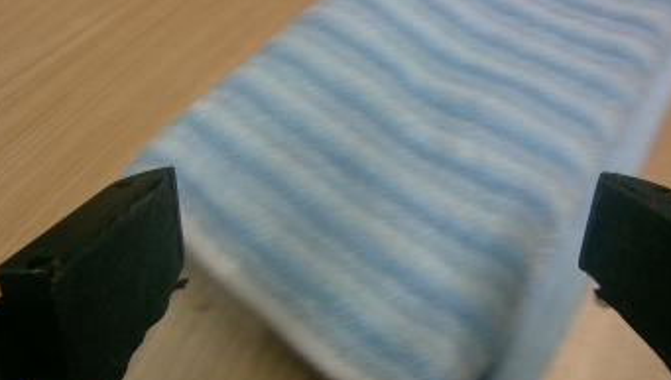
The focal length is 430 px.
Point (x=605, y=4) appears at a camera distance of 7.5in.
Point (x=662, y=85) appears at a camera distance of 6.7in.
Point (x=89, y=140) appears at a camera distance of 6.4in.
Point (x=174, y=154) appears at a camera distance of 6.2in.
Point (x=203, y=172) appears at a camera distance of 6.1in.
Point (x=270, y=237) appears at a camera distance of 5.7in.
